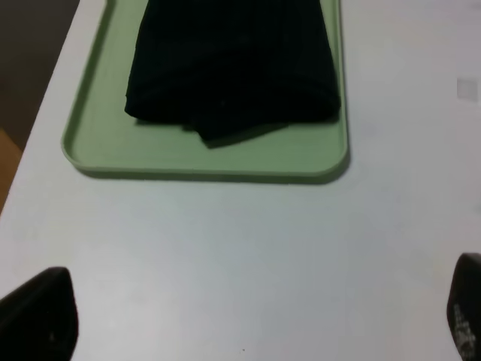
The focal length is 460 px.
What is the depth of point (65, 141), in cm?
42.8
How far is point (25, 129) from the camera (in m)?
1.057
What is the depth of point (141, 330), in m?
0.348
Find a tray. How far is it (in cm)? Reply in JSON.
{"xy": [106, 144], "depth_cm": 43.6}
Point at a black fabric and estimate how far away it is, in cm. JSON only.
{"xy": [222, 68], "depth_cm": 39.6}
